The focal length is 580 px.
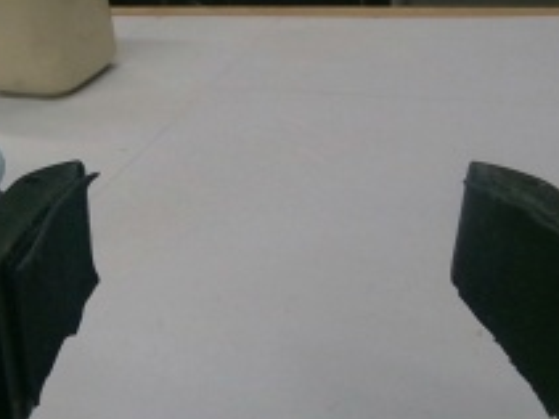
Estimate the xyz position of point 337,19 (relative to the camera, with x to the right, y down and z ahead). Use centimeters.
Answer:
(4.5, -15.0, 45.5)

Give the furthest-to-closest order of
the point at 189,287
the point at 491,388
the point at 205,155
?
the point at 205,155 → the point at 189,287 → the point at 491,388

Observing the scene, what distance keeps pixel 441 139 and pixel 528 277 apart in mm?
206

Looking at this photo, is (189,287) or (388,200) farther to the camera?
(388,200)

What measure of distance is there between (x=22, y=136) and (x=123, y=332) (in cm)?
18.6

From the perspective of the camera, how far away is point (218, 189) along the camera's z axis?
0.263 meters

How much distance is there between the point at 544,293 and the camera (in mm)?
84

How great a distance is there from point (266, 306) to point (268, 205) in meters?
0.061

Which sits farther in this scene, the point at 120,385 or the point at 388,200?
the point at 388,200

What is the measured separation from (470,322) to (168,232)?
0.121 meters

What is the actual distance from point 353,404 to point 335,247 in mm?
69

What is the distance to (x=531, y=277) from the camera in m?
0.086

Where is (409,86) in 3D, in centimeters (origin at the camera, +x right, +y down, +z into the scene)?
(7.4, -7.2, 34.0)

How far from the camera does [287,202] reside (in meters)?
0.251

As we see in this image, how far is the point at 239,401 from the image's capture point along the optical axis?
170 mm

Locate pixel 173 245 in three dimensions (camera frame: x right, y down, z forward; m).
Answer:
(-0.043, 0.014, 0.232)

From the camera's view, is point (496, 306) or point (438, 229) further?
point (438, 229)

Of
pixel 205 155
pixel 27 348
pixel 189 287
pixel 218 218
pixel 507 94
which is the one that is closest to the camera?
pixel 27 348

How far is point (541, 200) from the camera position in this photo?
0.090m

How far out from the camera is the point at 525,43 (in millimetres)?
376

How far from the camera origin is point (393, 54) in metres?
0.381

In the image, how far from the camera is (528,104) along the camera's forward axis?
1.015ft

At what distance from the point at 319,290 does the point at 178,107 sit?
17.9cm
